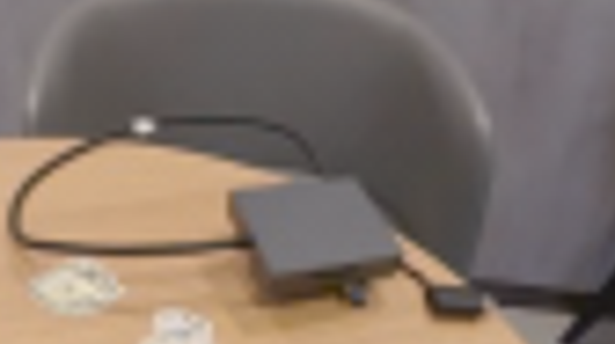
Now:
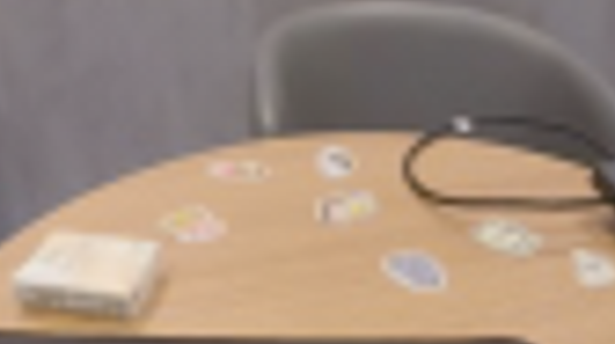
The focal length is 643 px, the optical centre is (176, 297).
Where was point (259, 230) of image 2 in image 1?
out of view
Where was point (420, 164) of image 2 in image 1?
[45, 184]
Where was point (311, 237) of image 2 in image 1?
out of view
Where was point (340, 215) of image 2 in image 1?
out of view
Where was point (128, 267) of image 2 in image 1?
out of view
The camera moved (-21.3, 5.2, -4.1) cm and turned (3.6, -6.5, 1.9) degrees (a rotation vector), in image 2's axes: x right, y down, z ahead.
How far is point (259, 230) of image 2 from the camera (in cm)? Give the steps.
Match in image 1: out of view, so can't triangulate
Estimated depth ≈ 37.8 cm
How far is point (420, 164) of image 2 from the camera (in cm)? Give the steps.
Match in image 1: (45, 184)
Lens distortion: too large to triangulate
Estimated depth ≈ 44.1 cm
